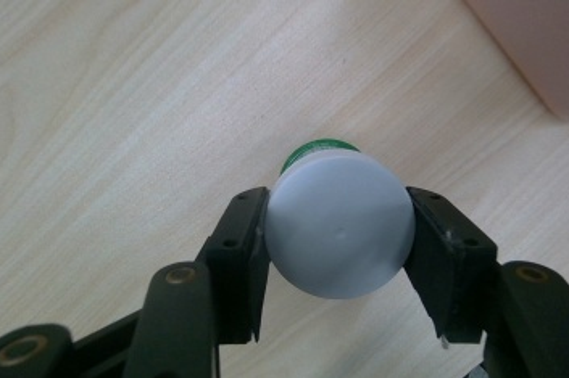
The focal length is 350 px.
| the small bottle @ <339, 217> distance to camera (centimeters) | 9 |
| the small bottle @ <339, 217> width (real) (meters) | 0.04 |
